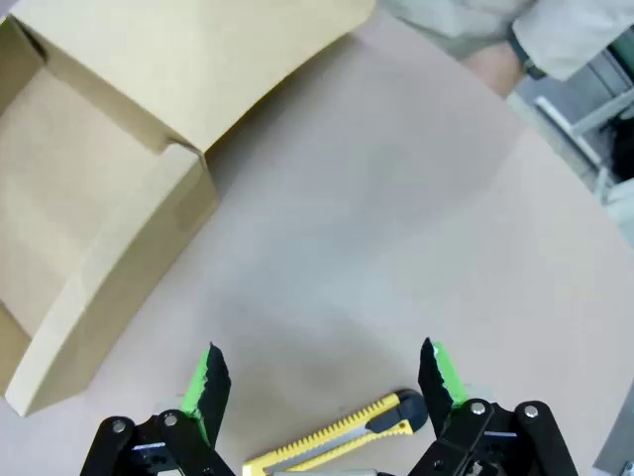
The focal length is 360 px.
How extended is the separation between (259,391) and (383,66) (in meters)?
0.29

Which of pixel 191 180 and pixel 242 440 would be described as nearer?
pixel 191 180

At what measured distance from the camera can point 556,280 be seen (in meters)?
0.29

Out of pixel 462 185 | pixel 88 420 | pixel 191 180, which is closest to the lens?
pixel 191 180

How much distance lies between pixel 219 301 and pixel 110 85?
163 mm

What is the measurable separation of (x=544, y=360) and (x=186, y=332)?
30.7 cm

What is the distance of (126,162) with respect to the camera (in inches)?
10.00

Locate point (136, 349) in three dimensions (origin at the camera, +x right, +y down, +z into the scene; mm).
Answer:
(-132, 74, 234)

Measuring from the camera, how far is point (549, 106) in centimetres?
131.8

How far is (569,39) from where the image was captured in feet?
0.87

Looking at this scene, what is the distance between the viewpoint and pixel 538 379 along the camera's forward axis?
0.27 m

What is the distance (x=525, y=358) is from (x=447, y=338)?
0.09 m

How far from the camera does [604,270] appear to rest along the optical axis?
0.997 feet

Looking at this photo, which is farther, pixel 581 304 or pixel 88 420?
pixel 581 304

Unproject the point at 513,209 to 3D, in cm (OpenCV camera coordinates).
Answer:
(17.9, -3.5, 29.6)

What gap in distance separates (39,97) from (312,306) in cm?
32.1

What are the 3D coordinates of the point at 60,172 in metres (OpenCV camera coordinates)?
(-0.214, -0.063, 0.244)

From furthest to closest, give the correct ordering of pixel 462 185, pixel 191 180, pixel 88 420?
pixel 462 185
pixel 88 420
pixel 191 180

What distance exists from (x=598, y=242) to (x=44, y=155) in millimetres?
552

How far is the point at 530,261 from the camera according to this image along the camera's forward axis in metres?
0.29

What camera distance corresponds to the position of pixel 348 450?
23.4cm

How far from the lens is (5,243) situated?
22.7 cm

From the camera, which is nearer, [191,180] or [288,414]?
[191,180]
